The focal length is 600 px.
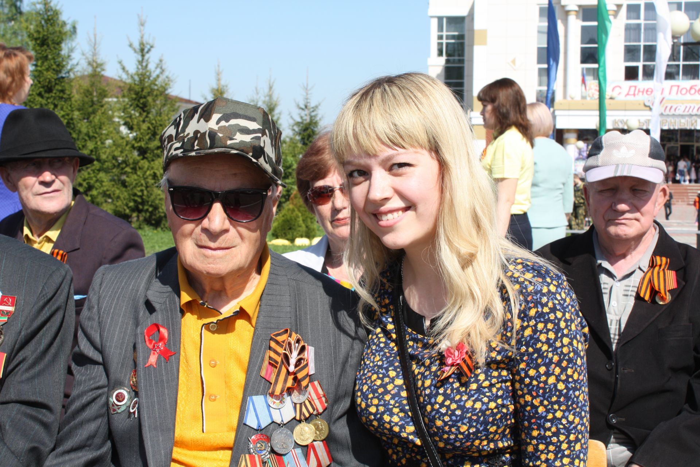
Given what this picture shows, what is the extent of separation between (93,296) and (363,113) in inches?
47.9

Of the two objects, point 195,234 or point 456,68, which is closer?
point 195,234

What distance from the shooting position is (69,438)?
2078 millimetres

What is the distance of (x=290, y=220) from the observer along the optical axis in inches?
517

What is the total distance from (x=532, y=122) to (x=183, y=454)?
4721mm

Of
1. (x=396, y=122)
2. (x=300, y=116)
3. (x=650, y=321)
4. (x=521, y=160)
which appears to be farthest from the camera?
(x=300, y=116)

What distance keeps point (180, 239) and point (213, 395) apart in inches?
22.3

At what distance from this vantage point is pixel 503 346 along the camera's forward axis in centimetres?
192

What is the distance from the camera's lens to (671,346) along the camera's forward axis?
7.93ft

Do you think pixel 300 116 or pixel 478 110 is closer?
pixel 300 116

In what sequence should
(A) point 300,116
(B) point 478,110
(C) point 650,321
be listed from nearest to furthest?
(C) point 650,321 → (A) point 300,116 → (B) point 478,110

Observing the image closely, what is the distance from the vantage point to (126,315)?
7.22 feet

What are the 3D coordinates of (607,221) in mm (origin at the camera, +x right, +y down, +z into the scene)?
(1145, -54, 2682)

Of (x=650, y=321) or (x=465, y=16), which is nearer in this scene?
(x=650, y=321)

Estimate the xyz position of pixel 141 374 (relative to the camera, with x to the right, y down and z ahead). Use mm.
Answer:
(-721, 486, 2090)

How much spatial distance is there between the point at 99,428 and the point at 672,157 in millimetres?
37048

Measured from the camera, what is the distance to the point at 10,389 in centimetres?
202

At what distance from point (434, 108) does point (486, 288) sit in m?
0.61

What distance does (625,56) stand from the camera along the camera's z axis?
102 feet

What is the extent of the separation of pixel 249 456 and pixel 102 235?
5.75 feet

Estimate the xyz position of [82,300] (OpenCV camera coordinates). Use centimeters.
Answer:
(-138, 35, 312)

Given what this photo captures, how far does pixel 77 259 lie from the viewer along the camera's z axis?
3193mm

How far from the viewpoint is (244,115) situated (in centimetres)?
216
